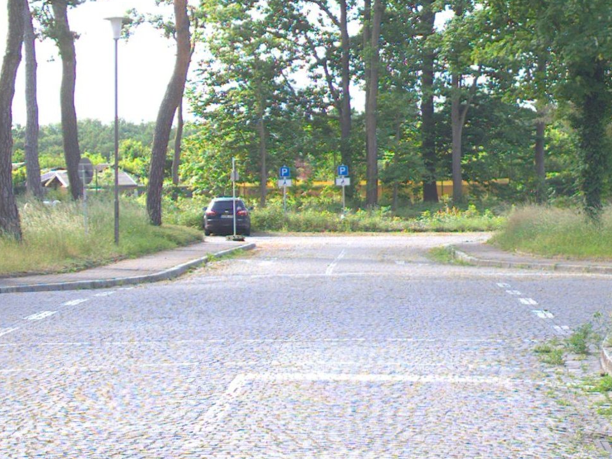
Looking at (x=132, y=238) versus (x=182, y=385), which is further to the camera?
(x=132, y=238)

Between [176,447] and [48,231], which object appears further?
[48,231]

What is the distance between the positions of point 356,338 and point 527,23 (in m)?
30.5

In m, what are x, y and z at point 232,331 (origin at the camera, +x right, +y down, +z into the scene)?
(-0.79, 1.09, 23.51)

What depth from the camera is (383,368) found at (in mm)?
18590

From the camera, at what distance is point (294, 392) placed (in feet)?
54.2

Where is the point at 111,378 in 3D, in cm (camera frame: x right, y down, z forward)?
(-160, 122, 1810)

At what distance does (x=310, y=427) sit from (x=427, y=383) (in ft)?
11.7

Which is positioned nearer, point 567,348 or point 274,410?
point 274,410

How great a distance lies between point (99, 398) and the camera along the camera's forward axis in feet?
53.3

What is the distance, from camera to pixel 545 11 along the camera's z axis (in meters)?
49.9

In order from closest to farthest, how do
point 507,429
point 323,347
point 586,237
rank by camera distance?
point 507,429
point 323,347
point 586,237

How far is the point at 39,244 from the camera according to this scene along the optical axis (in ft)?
144

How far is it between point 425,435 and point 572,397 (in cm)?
321

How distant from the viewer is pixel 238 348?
68.5 ft

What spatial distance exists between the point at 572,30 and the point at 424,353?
30883 millimetres

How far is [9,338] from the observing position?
23162 mm

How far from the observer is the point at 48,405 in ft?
52.1

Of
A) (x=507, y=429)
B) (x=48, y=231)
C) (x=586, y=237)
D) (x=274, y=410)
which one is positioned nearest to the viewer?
(x=507, y=429)

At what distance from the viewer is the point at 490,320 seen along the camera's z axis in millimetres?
25360

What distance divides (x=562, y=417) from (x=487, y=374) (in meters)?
3.35

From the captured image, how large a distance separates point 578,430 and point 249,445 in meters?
2.54

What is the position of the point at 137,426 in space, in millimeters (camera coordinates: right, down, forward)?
(-1086, 1262, 14165)
